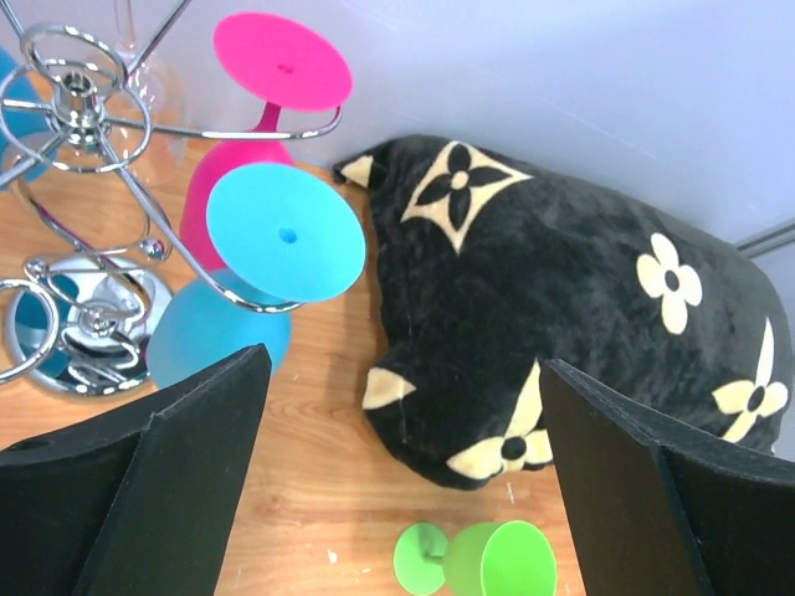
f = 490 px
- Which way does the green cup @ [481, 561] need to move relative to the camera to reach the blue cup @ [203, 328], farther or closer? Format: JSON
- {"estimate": "closer"}
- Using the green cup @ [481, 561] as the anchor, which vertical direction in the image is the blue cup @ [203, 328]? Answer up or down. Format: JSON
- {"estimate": "up"}
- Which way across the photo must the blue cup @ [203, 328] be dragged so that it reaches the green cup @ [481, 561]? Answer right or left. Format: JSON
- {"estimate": "right"}
